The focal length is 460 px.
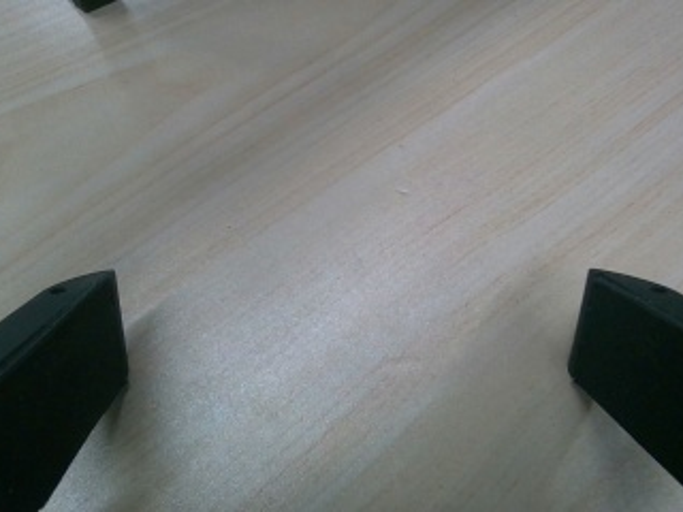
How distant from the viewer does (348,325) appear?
126mm

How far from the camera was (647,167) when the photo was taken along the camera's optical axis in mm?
160

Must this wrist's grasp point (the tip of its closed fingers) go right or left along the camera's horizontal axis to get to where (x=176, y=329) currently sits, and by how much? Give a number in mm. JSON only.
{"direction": "left", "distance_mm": 44}

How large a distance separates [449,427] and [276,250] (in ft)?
0.215

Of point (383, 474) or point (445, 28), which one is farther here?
point (445, 28)

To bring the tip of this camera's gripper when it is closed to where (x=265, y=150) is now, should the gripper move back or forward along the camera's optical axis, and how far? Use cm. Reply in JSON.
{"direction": "forward", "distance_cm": 3.7}

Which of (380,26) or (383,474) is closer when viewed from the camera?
(383,474)

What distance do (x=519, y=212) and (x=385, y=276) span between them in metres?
0.048

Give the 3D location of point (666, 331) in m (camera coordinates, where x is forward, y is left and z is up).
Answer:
(0.077, -0.051, -0.012)

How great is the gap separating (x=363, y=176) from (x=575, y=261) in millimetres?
67

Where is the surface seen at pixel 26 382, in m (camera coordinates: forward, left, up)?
(0.064, 0.046, -0.019)

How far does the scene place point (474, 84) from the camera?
0.563ft

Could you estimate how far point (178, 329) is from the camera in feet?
0.399

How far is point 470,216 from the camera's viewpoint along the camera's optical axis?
0.477ft

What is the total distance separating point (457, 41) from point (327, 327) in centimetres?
12.6

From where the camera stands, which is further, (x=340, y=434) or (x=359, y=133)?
(x=359, y=133)

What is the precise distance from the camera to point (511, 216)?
14.6 centimetres

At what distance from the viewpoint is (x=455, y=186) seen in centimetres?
15.0

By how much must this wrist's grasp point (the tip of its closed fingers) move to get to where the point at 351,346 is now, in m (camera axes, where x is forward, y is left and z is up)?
(0.010, -0.003, -0.016)

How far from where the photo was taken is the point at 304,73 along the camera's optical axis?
0.168 meters

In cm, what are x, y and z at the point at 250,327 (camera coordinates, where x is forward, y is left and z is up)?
(12.3, 2.4, -1.9)

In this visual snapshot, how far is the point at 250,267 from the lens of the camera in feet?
0.430

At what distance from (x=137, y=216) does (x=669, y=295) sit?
0.130m

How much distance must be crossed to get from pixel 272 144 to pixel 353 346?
72 mm

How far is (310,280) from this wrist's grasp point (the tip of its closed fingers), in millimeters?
19
